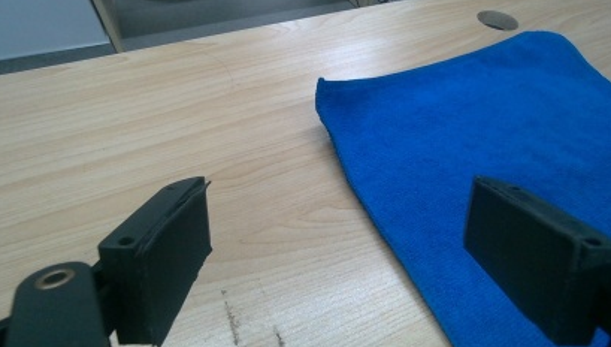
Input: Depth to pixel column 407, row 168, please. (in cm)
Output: ~24.1 centimeters.
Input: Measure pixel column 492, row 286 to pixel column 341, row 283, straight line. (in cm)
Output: ~8.9 centimeters.
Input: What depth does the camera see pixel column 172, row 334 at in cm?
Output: ~16.4 centimeters.
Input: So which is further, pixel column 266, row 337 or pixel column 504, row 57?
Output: Pixel column 504, row 57.
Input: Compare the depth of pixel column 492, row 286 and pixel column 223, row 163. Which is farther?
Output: Pixel column 223, row 163.
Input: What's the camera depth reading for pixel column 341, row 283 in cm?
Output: ~18.7 centimeters.
